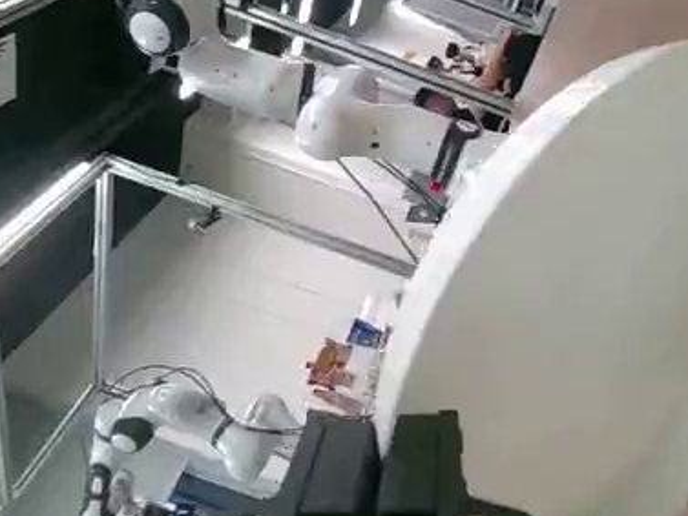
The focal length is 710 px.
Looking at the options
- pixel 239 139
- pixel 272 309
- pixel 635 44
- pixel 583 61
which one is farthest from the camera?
pixel 239 139

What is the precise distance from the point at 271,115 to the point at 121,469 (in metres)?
1.31

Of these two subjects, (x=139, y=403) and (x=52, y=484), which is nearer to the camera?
(x=139, y=403)

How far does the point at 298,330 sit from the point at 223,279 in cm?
76.7

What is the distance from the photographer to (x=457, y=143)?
124.9 centimetres

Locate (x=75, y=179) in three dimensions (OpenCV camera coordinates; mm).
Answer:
(-786, -235, 2184)

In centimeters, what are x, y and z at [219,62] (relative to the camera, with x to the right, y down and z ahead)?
(-21.3, -34.1, 124.9)

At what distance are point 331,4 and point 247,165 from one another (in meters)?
1.82

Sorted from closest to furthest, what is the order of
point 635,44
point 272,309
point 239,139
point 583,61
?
1. point 635,44
2. point 583,61
3. point 272,309
4. point 239,139

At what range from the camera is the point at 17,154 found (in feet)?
16.75

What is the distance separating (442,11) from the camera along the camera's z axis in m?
6.08

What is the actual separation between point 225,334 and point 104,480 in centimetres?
339.9

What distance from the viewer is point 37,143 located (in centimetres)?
530.9

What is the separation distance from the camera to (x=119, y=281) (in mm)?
5721

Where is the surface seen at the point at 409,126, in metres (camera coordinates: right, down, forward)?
(0.118, -0.234, 1.245)

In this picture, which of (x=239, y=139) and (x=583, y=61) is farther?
(x=239, y=139)

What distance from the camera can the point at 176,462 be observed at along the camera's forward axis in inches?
201.20

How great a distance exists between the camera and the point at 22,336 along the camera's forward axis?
5.29m

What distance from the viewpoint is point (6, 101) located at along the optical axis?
4.80 meters

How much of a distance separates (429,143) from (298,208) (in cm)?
550.8

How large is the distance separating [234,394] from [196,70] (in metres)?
4.15

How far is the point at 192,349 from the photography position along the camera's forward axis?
5375mm
